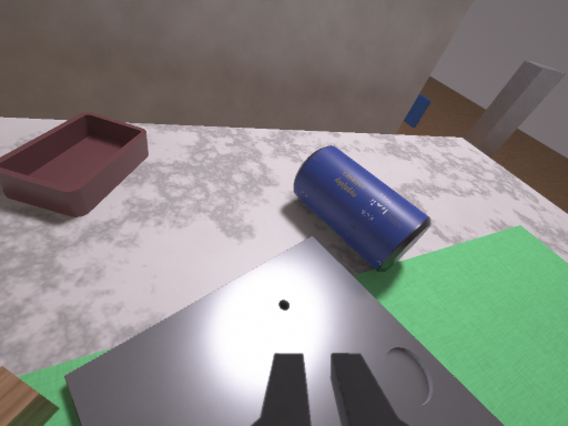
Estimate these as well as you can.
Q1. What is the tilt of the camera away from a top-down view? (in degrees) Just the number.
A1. 48

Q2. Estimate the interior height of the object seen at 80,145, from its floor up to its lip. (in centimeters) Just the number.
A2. 2.2

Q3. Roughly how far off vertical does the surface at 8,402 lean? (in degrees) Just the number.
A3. 90

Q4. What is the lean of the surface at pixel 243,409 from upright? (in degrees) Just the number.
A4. 90

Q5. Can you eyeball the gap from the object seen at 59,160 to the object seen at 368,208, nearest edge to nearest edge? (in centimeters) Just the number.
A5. 15.7

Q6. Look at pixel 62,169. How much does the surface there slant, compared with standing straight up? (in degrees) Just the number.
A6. 90

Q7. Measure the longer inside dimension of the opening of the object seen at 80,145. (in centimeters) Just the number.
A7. 9.9

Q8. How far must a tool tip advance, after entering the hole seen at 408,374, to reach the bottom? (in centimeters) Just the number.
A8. 0.4

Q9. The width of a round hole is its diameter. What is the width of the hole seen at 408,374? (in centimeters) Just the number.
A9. 3.5

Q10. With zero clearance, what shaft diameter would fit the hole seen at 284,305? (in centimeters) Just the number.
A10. 0.9

